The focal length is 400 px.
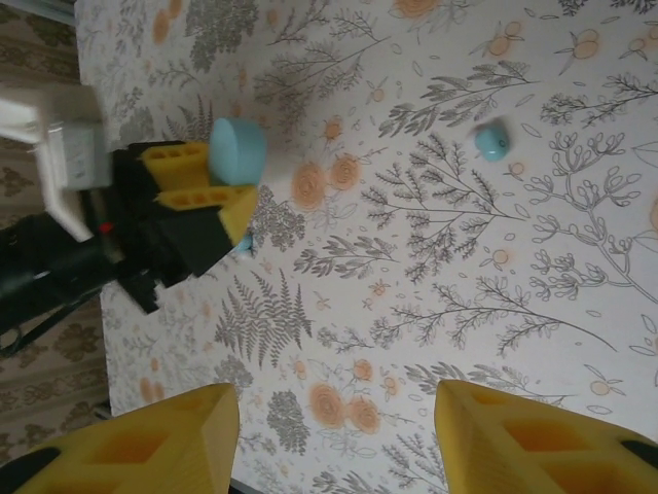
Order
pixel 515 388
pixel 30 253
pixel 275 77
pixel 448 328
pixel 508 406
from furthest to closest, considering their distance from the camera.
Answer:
pixel 275 77
pixel 448 328
pixel 515 388
pixel 30 253
pixel 508 406

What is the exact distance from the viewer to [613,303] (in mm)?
215

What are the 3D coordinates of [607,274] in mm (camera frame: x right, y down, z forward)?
(150, 15, 216)

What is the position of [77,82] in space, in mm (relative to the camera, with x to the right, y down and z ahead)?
(-474, -305, 739)

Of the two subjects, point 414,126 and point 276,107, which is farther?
point 276,107

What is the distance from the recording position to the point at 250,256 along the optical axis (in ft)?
1.348

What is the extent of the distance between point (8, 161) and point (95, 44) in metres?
0.241

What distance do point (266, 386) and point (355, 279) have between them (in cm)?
16.5

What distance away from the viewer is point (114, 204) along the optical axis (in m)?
0.232

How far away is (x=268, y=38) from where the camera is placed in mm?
375

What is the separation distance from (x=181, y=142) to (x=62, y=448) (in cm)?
25.6

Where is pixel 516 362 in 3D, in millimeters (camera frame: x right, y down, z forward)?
(115, 73, 249)

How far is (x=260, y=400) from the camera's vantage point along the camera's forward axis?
41.6cm

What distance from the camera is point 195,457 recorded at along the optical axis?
66mm

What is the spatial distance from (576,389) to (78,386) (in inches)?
30.96

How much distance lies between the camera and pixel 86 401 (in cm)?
72.2

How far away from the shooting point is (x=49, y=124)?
0.180 m

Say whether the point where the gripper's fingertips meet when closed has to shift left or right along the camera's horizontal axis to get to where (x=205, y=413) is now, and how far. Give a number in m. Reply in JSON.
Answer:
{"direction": "left", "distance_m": 0.025}

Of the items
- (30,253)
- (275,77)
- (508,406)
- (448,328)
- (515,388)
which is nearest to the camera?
(508,406)

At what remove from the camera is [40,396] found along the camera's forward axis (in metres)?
0.671

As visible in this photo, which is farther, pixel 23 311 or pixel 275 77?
pixel 275 77

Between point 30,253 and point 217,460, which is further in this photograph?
point 30,253

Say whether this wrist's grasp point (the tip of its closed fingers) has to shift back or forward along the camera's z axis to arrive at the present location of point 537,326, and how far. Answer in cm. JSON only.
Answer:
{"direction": "forward", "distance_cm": 14.7}

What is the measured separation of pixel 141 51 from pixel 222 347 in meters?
0.406

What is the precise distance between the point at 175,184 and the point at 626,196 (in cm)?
26.6

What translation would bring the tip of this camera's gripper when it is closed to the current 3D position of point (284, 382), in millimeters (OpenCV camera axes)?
(-48, 96, 297)

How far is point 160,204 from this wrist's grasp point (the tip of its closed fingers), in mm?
184
